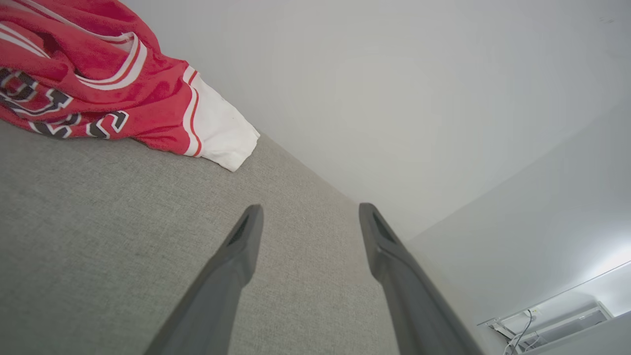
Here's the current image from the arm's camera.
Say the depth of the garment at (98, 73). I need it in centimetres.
approximately 21.3 cm
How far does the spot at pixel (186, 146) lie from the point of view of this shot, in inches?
approximately 9.6 in
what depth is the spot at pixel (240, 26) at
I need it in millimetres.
approximately 468 mm
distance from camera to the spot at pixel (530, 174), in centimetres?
approximately 69.7 cm
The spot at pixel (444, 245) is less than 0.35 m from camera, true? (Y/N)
N
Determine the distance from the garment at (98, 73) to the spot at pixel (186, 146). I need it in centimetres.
approximately 9.8 cm
